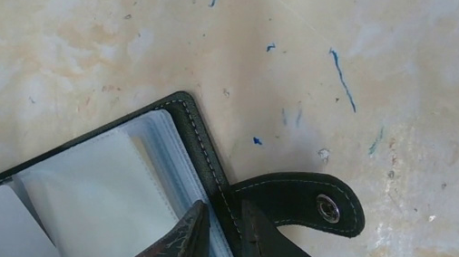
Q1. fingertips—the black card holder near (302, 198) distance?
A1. 29 millimeters

